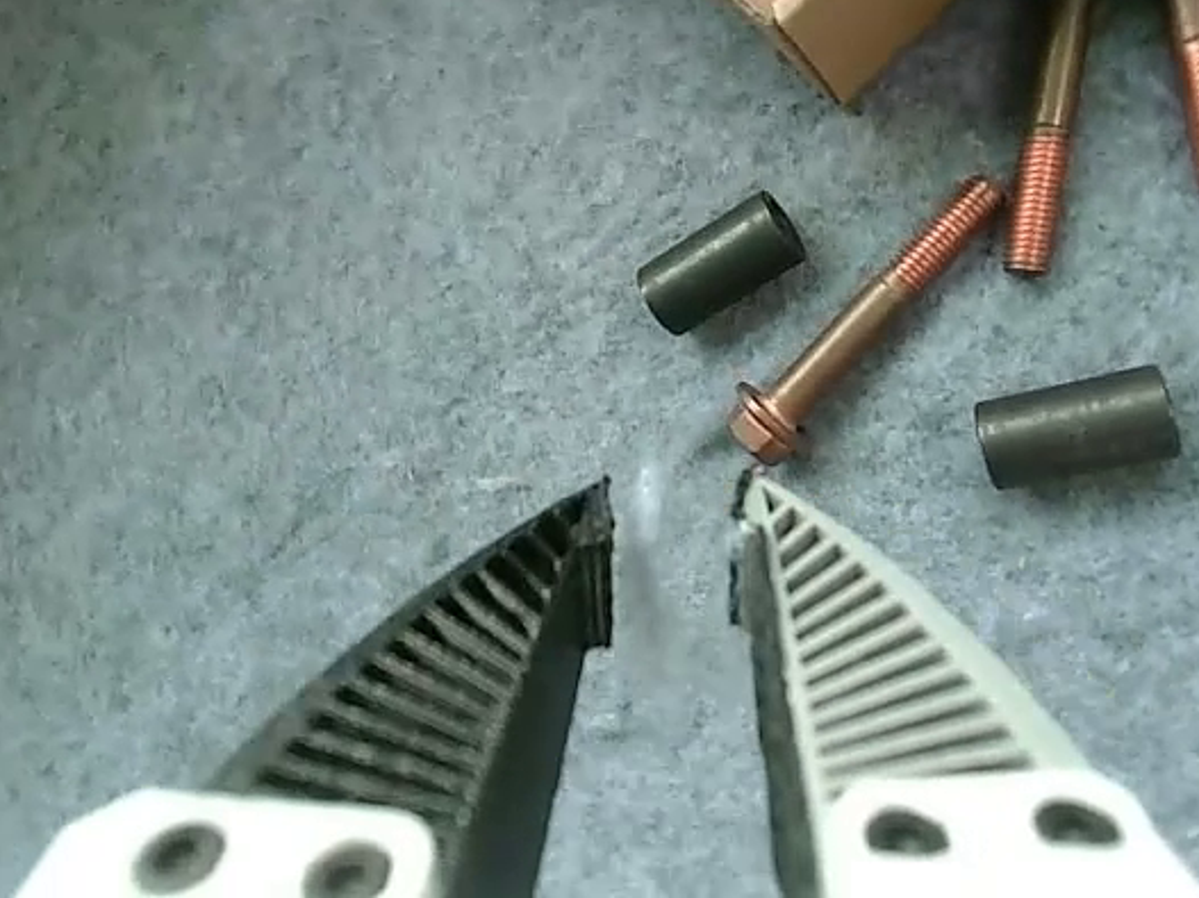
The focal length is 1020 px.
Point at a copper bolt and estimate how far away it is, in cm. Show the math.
Position in the image: (767, 419)
Edge pixels: (744, 444), (973, 177)
Apparent size = sqrt((973 - 744)**2 + (444 - 177)**2) = 352 px
True size ~ 7.2 cm
Distance = focal length * true size / apparent size = 1020 * 7.2 / 352 = 20.9 cm
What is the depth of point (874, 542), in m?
0.22
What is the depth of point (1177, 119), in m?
0.20
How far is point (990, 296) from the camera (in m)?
0.21
